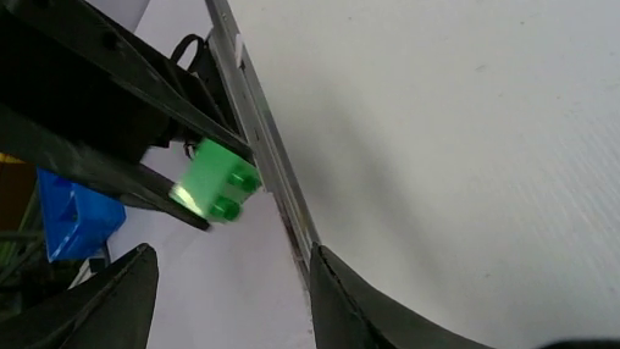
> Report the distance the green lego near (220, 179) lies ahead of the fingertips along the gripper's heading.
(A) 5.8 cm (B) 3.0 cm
A
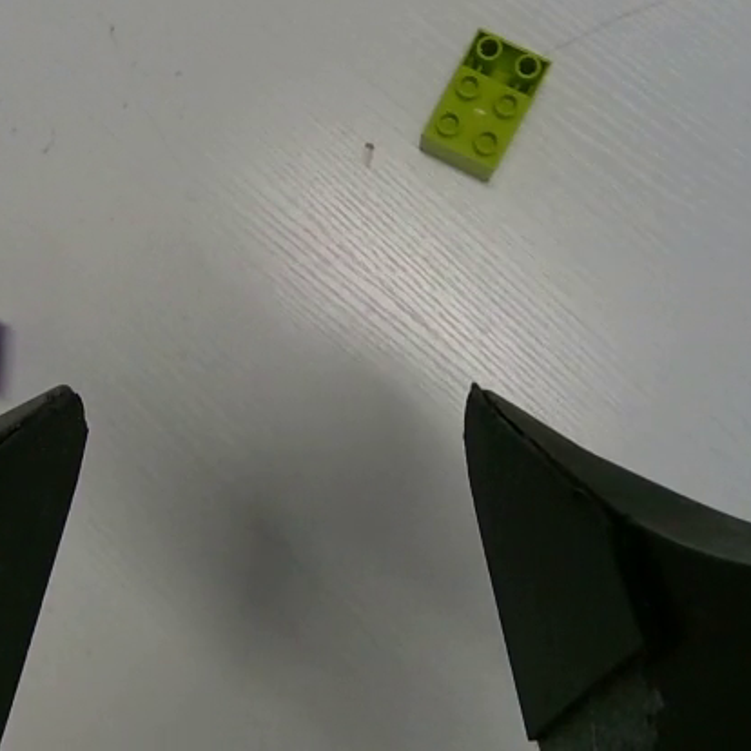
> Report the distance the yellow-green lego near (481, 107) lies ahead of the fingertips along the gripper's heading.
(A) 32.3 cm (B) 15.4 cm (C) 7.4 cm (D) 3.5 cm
B
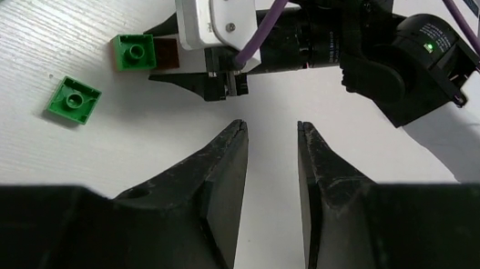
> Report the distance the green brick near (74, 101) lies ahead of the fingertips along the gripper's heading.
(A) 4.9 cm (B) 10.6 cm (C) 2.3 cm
B
